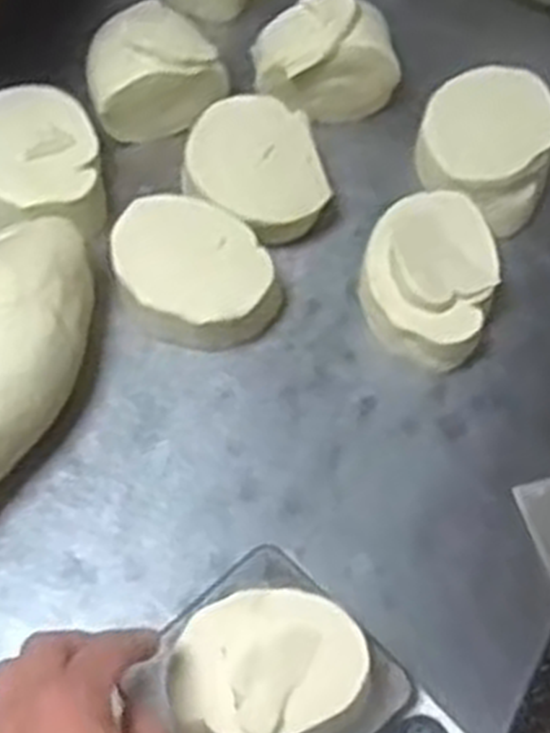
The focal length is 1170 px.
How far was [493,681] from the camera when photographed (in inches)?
27.03

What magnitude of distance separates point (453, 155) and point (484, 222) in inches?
2.32

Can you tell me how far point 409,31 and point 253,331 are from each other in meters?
0.303

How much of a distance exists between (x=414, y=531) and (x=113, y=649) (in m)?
0.268

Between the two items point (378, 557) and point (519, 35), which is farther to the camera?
point (519, 35)

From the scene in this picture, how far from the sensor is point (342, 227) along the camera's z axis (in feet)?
2.747

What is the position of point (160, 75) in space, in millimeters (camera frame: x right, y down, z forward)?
(-80, -198, 834)

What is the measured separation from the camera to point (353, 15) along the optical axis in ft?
2.730

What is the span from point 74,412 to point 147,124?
226 millimetres

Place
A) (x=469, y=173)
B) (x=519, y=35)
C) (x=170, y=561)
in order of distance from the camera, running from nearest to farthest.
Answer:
1. (x=170, y=561)
2. (x=469, y=173)
3. (x=519, y=35)

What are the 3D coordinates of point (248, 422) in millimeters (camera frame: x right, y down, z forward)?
(-18, 37, 764)

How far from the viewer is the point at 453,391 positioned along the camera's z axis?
30.83 inches

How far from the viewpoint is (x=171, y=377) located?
77.5cm

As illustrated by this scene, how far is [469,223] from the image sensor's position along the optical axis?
77.7 cm

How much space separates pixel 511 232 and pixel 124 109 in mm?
281

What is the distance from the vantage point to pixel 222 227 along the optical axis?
0.771 metres

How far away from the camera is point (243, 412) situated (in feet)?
2.514

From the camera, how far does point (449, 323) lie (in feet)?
2.474

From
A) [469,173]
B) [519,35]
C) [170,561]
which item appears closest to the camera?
[170,561]

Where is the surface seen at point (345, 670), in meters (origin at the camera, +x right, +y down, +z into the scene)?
(0.037, 0.156, 0.593)

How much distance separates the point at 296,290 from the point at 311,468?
132 millimetres

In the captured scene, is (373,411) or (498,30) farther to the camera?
(498,30)
